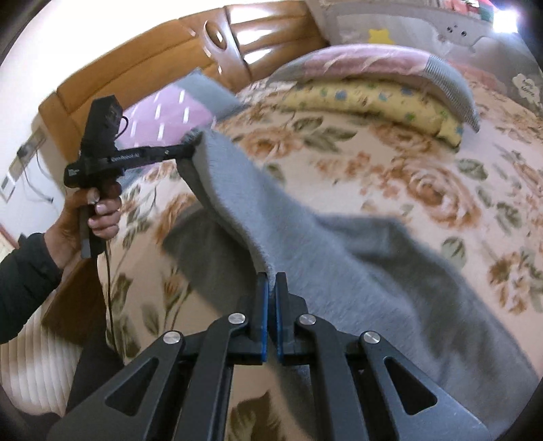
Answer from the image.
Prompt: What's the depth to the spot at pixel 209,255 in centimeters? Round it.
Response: That's 27cm.

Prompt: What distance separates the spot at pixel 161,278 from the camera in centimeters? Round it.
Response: The camera is 27cm from the spot at pixel 161,278.

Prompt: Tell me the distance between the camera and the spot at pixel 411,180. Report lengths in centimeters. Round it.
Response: It's roughly 27cm from the lens.

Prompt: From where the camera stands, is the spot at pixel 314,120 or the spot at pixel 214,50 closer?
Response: The spot at pixel 314,120 is closest.

